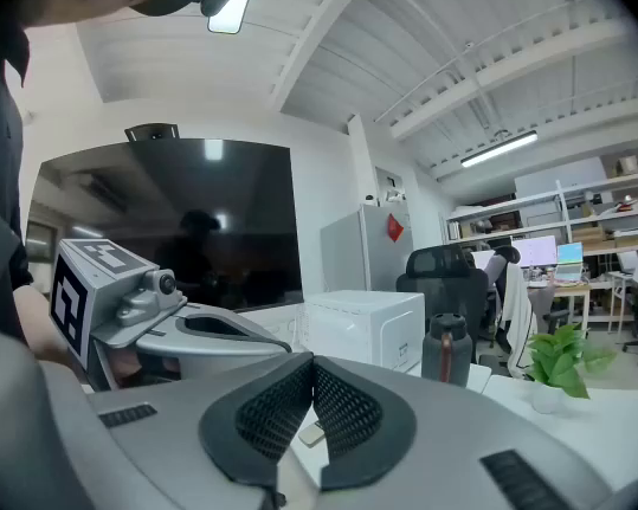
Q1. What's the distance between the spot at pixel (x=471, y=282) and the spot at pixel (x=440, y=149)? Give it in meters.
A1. That's roughly 2.876 meters.

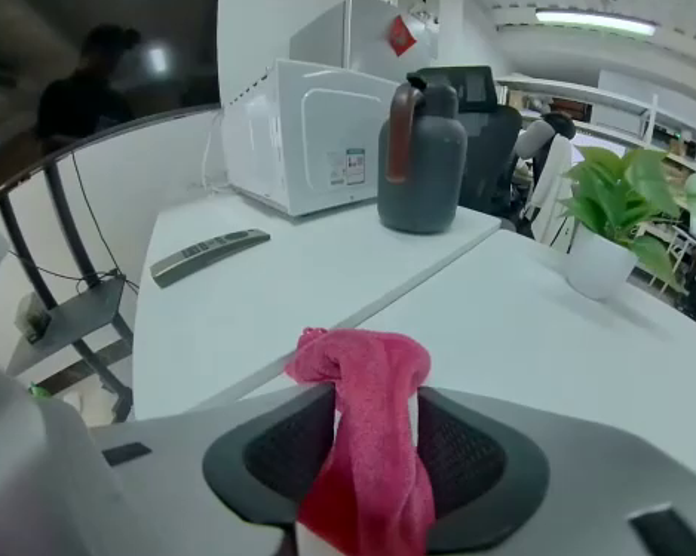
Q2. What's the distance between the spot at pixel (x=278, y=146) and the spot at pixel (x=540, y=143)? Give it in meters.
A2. That's roughly 1.369 meters.

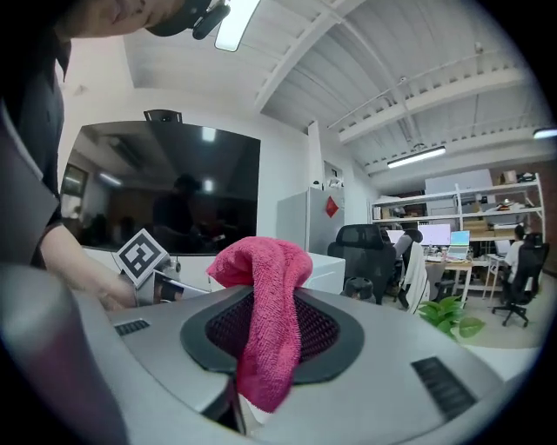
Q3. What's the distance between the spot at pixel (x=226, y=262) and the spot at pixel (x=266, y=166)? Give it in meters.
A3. That's roughly 1.552 meters.

